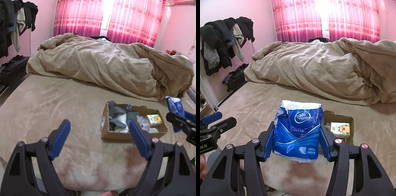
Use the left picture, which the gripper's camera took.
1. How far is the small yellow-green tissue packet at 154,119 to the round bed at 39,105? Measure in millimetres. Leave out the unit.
480
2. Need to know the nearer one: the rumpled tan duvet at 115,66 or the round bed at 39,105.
round bed
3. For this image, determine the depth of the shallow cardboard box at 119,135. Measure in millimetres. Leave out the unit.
263
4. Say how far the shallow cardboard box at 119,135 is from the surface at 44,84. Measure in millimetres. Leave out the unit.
455
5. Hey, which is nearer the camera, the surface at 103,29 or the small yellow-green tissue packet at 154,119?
small yellow-green tissue packet at 154,119
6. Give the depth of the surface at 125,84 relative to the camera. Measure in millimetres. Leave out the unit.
486
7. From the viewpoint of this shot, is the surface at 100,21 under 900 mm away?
No
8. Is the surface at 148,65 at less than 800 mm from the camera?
Yes
